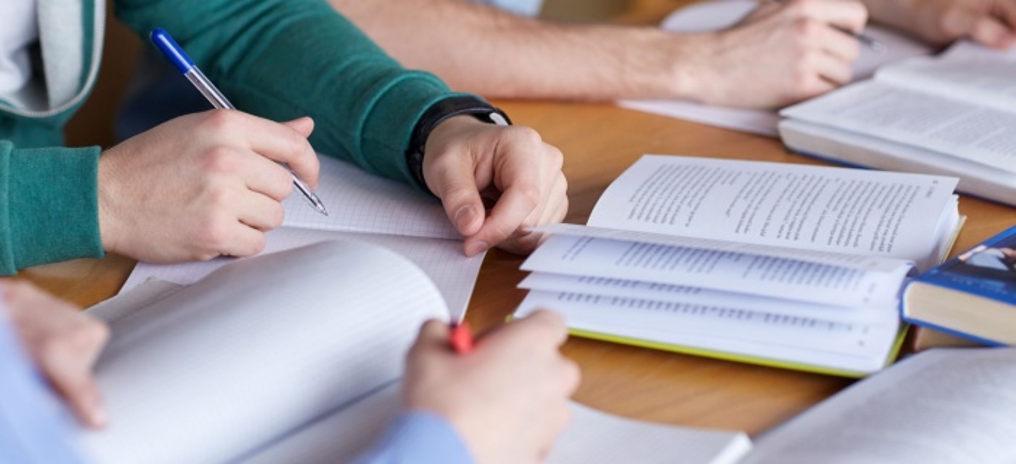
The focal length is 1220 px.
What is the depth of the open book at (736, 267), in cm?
85.3
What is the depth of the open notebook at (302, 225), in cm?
101.2
